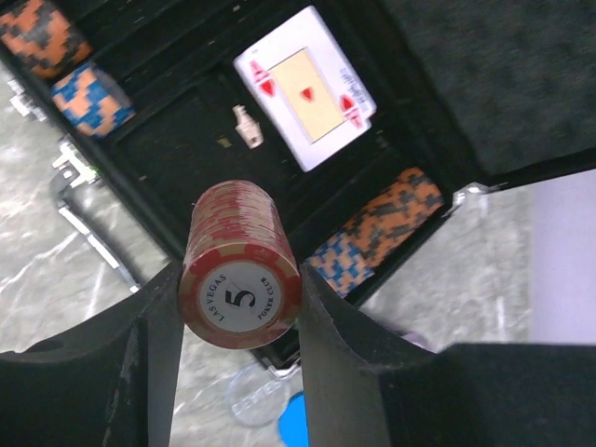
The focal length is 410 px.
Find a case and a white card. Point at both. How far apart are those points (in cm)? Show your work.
Case: pixel (504, 81), depth ≈ 26.9 cm
White card: pixel (295, 70), depth ≈ 28.3 cm
Difference across the image ≈ 14.0 cm
Depth difference = 28.3 - 26.9 = 1.4 cm
Total distance = sqrt(difference across the image^2 + depth difference^2) = sqrt(14.0^2 + 1.4^2) = 14.1 cm
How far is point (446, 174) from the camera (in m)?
0.310
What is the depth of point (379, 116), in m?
0.307
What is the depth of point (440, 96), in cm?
30.0
